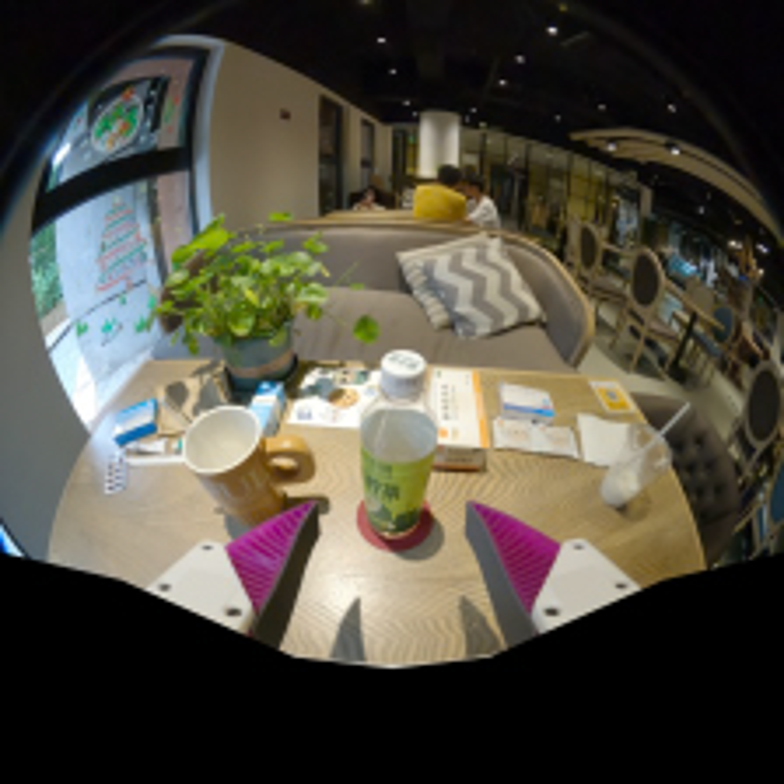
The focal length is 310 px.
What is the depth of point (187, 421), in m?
0.42
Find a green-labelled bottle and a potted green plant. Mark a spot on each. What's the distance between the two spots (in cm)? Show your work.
Green-labelled bottle: at (397, 435), depth ≈ 21.3 cm
Potted green plant: at (243, 292), depth ≈ 37.2 cm
Gap across the image ≈ 27.0 cm
Depth gap = 37.2 − 21.3 = 15.9 cm
Total distance = √(gap across the image² + depth gap²) = √(27.0² + 15.9²) = 31.3 cm
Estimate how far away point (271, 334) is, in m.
0.43
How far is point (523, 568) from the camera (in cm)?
8.4
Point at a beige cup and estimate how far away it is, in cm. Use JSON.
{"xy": [225, 446], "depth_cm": 29.7}
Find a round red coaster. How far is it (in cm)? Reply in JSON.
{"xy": [418, 533], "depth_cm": 32.6}
